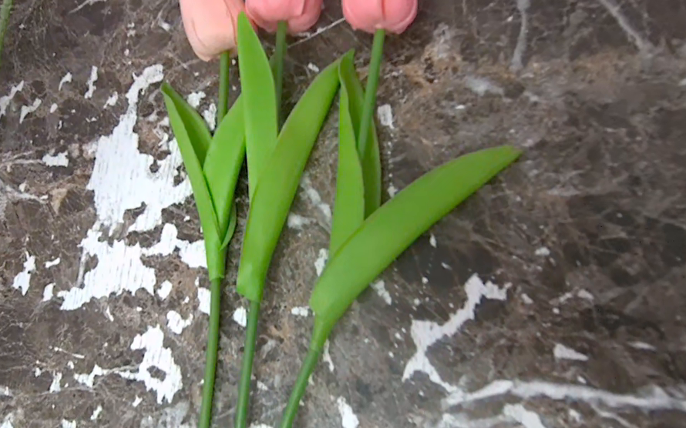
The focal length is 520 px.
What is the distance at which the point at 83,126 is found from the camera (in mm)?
300

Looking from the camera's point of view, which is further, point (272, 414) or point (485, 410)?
point (272, 414)

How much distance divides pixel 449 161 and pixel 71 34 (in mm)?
264

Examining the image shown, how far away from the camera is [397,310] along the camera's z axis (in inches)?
8.82

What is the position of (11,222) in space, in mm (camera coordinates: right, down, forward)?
(-213, 6, 308)

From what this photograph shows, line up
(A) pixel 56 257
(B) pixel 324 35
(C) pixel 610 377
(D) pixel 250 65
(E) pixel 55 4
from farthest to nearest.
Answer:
(E) pixel 55 4
(A) pixel 56 257
(B) pixel 324 35
(D) pixel 250 65
(C) pixel 610 377

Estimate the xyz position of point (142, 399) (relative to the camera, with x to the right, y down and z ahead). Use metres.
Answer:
(-0.102, 0.087, 0.258)

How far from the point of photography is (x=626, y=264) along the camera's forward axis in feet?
0.657

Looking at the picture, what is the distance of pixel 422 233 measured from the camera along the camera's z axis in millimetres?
225

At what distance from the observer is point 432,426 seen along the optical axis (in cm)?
21.3

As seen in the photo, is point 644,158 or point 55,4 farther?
point 55,4

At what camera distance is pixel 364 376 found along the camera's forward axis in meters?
0.224

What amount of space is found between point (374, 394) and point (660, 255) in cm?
11.5

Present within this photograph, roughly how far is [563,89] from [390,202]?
0.080m

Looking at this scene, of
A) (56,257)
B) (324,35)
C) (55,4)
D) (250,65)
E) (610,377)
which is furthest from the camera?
(55,4)

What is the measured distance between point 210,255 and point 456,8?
156mm

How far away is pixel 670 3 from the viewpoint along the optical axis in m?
0.207

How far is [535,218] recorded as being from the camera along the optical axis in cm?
21.2

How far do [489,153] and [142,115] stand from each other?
0.631 ft

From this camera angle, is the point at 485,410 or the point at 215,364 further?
the point at 215,364

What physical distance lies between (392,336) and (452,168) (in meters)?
0.069

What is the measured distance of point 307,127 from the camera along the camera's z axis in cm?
23.9

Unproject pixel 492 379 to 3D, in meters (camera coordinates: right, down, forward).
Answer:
(0.054, 0.057, 0.209)
